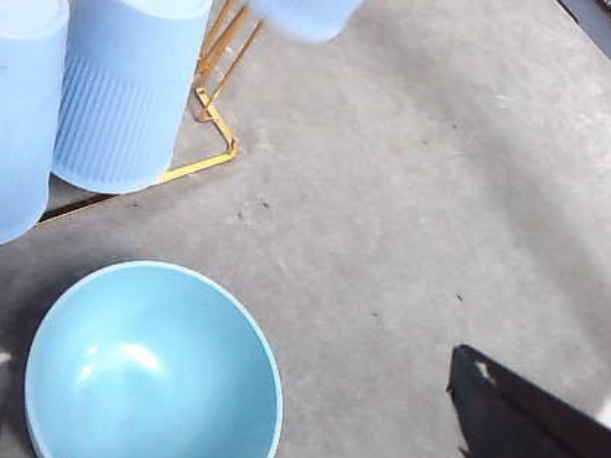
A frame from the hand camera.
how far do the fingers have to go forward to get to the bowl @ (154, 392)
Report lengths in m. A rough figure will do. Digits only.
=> 0.18
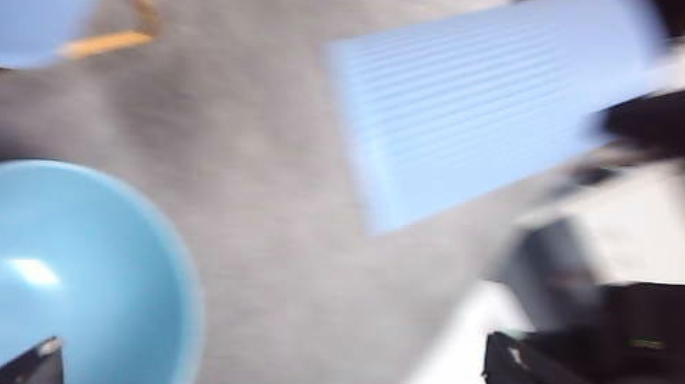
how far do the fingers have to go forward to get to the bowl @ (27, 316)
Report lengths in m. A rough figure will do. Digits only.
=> 0.13
